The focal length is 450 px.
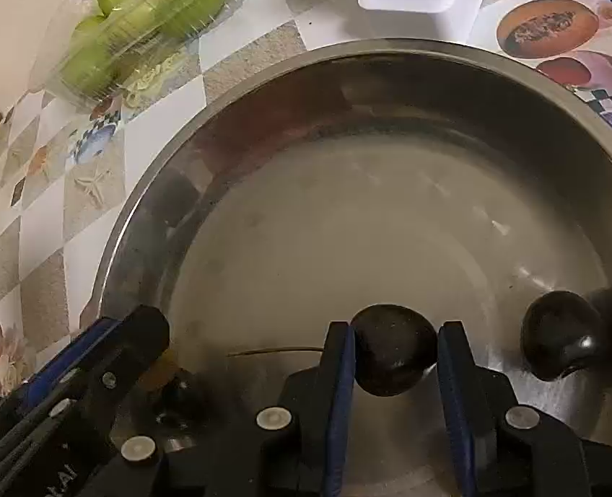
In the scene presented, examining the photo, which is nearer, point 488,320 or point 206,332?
point 488,320

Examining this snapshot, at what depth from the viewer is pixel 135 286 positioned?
0.20 m

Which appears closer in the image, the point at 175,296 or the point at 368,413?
the point at 368,413

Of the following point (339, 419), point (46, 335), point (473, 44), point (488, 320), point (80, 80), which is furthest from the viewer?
point (80, 80)

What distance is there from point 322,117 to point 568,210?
0.355ft

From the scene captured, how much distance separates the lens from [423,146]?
0.17 m

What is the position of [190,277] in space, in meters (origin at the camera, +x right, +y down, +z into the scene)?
(-0.055, 0.014, 0.205)

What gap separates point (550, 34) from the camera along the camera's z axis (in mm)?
164

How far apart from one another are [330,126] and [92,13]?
11.30 inches

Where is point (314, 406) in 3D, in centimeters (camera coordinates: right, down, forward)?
(0.1, 3.2, 8.6)

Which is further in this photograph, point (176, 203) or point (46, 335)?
point (46, 335)

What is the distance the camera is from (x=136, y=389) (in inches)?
7.39

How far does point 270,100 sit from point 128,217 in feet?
0.28

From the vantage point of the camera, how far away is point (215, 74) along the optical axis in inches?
9.90

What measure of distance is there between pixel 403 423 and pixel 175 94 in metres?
0.23

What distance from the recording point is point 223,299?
0.643 ft

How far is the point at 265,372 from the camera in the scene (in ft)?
0.58

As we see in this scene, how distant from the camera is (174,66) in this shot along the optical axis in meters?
0.27

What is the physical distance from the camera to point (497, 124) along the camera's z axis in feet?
0.48

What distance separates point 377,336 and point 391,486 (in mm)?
65

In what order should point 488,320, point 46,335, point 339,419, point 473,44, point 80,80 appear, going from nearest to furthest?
1. point 339,419
2. point 488,320
3. point 473,44
4. point 46,335
5. point 80,80

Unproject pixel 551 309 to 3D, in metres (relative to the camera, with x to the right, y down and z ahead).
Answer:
(0.074, 0.020, 0.119)

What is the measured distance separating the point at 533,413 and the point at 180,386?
0.464 ft
